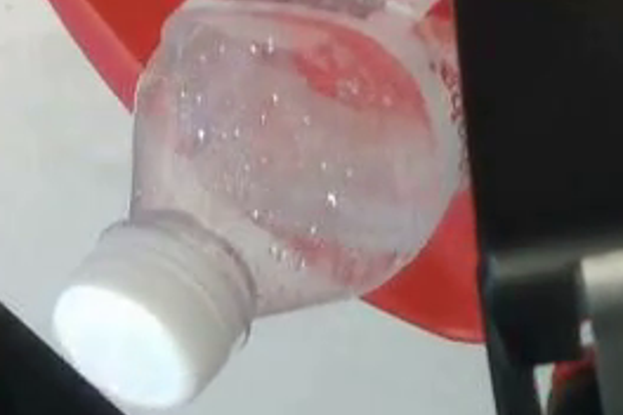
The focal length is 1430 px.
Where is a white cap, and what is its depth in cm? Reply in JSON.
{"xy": [154, 312], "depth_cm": 25.5}
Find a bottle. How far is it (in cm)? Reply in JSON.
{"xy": [296, 149], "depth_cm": 27.3}
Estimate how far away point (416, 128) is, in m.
0.286
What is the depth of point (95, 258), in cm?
26.2
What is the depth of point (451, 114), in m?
0.297
